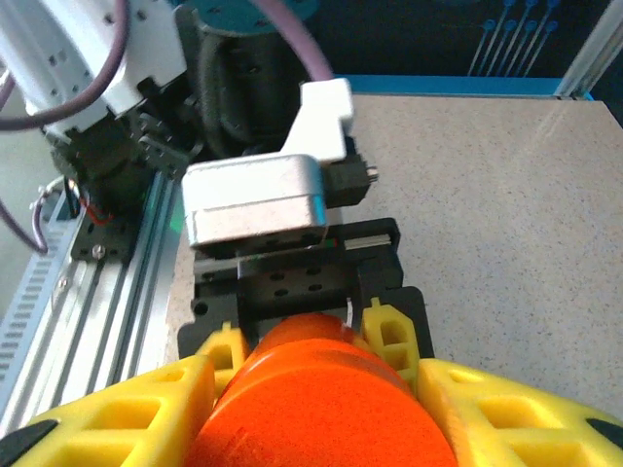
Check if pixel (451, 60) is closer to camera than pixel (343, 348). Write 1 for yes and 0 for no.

0

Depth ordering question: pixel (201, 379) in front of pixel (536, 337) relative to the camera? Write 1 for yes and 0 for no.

1

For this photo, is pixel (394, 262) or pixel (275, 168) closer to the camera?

Pixel (275, 168).

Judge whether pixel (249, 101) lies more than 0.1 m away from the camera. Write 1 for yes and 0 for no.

1

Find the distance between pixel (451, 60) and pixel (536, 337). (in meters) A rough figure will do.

About 0.52 m.

